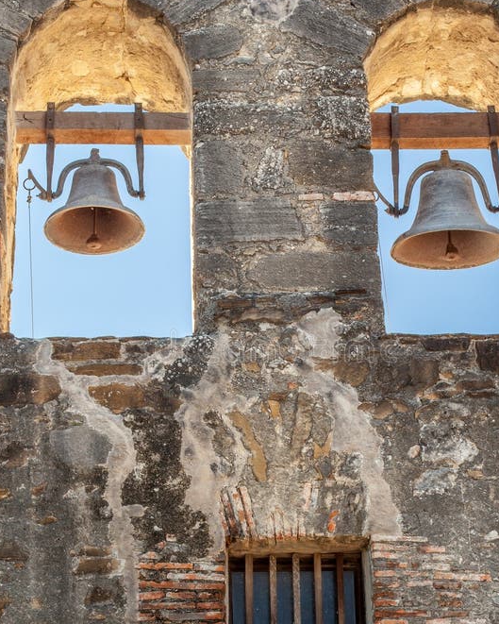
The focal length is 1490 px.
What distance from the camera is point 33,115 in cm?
722

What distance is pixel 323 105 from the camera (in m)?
7.05

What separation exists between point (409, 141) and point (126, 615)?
2.75 metres

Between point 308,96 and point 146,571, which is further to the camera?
point 308,96

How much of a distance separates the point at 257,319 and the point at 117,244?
981mm

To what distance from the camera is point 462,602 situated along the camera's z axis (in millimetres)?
5970

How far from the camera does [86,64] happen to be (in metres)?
7.67

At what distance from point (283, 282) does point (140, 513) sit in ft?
4.08

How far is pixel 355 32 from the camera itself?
7242 mm

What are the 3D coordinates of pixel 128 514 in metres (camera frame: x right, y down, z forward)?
(-0.49, 0.83, 6.11)

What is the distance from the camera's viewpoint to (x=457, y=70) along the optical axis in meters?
7.70

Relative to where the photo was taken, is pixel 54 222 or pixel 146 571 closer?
pixel 146 571

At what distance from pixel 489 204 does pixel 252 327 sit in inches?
54.1

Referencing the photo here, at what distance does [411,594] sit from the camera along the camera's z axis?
5.98m

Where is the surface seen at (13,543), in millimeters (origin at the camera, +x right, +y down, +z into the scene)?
(-955, 937, 6050)

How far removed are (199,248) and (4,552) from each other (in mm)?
1616

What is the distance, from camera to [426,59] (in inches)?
301

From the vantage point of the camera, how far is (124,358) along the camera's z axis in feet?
21.1

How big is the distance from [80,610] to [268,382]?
4.12 feet

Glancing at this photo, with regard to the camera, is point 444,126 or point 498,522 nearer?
point 498,522

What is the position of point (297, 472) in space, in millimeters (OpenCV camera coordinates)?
(201, 670, 6216)
